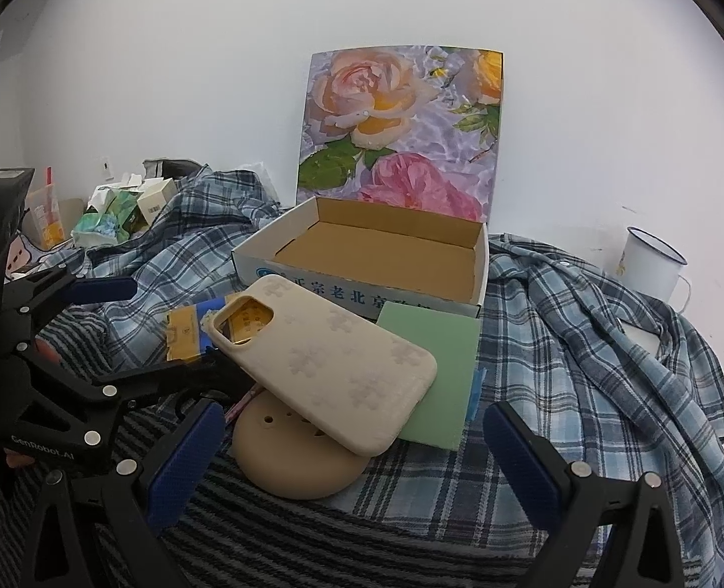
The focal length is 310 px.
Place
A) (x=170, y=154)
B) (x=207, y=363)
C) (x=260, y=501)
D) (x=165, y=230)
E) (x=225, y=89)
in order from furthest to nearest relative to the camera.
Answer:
1. (x=170, y=154)
2. (x=225, y=89)
3. (x=165, y=230)
4. (x=207, y=363)
5. (x=260, y=501)

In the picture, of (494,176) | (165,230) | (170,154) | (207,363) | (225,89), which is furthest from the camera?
(170,154)

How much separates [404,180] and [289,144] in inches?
9.53

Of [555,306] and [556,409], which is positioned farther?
[555,306]

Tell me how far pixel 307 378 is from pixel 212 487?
0.085m

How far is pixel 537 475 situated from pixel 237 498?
141 mm

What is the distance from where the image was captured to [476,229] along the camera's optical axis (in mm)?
360

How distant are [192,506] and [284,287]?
157mm

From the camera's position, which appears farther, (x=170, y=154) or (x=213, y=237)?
(x=170, y=154)

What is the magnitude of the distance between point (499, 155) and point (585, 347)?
304 mm

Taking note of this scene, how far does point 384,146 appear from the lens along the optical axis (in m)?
0.395

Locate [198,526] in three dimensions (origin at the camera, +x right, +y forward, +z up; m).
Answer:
(-0.084, 0.107, -0.118)

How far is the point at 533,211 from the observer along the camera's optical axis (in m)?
0.409

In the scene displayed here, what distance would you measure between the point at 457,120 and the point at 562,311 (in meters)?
0.270

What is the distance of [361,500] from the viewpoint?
13.6 centimetres

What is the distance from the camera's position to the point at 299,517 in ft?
0.386

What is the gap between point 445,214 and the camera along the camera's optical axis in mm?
390

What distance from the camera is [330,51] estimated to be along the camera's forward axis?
380 millimetres

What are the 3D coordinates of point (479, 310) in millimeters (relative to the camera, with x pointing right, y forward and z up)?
(89, 221, -12)

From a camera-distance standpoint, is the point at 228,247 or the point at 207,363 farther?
the point at 228,247

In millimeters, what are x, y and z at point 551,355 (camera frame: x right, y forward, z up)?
(159, 218, -49)

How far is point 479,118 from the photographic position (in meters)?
0.332

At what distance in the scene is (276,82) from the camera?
1.441ft
